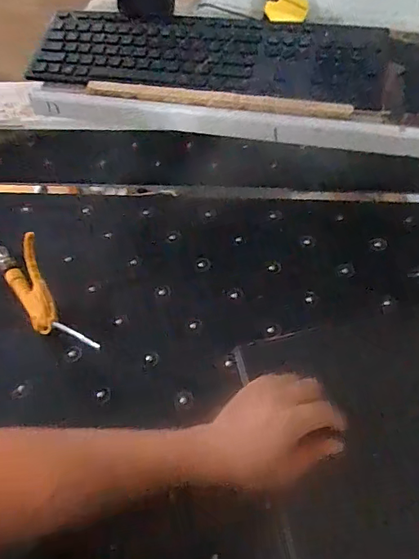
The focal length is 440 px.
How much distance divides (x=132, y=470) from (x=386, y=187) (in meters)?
0.551

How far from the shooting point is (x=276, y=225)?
665 mm

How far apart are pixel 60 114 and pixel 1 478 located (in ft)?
1.495

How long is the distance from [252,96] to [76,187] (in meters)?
0.385

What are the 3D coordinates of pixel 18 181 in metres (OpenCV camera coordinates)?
(-0.354, -0.181, 0.811)

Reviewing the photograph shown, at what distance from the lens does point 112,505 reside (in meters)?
0.402

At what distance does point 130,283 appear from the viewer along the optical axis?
0.633 m

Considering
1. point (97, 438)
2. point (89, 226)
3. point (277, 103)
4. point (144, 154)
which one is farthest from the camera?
point (144, 154)

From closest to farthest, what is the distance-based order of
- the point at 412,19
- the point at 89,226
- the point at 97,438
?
the point at 97,438 < the point at 412,19 < the point at 89,226

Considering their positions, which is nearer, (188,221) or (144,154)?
(188,221)

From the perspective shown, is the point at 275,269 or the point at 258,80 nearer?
the point at 258,80

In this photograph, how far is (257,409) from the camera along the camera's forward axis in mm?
434

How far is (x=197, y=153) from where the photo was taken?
2.510 feet

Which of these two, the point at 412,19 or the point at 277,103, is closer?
the point at 277,103

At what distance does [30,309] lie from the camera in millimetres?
572

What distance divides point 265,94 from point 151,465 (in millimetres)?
433

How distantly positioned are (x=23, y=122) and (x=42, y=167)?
137 mm

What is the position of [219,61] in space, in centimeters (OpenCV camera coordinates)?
(1.2, -27.6, 55.3)

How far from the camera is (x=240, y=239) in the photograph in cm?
65.2

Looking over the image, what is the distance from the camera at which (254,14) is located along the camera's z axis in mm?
622

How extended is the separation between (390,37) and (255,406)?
480mm

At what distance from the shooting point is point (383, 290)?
23.48 inches

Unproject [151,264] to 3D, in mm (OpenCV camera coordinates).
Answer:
(-87, -22, 648)
